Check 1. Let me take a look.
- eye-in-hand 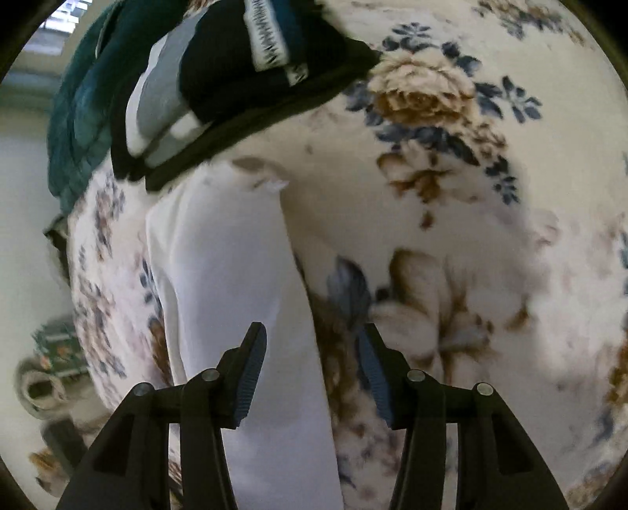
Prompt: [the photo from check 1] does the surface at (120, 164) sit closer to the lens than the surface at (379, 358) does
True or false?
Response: false

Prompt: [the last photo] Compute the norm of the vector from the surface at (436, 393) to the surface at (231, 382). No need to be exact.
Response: about 0.07 meters

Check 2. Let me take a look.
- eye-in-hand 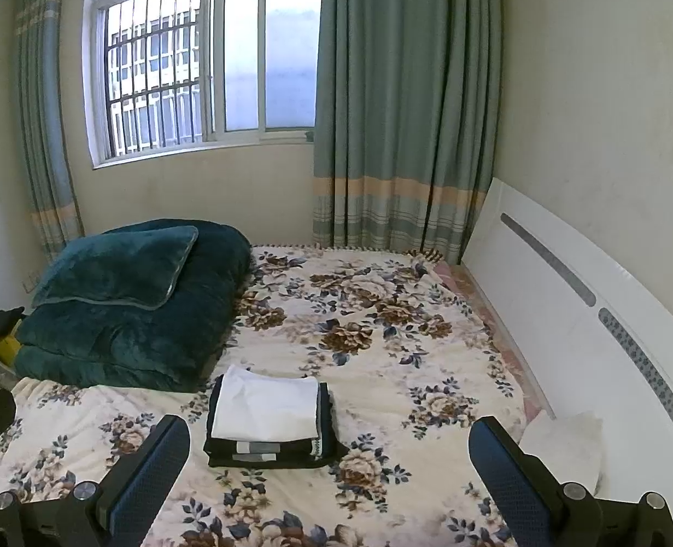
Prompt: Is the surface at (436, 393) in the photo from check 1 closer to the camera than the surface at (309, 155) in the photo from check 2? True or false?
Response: true

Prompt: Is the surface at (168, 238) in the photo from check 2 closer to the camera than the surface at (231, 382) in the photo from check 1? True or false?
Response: false

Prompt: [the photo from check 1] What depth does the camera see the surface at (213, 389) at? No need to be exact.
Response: about 0.07 meters

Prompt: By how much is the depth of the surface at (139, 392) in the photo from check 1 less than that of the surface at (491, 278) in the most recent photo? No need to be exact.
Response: 1.29 meters

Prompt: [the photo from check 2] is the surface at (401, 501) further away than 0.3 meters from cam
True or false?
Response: true

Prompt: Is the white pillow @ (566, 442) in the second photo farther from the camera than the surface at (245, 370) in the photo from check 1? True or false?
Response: true

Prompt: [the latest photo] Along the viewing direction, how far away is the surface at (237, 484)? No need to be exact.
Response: about 0.60 meters

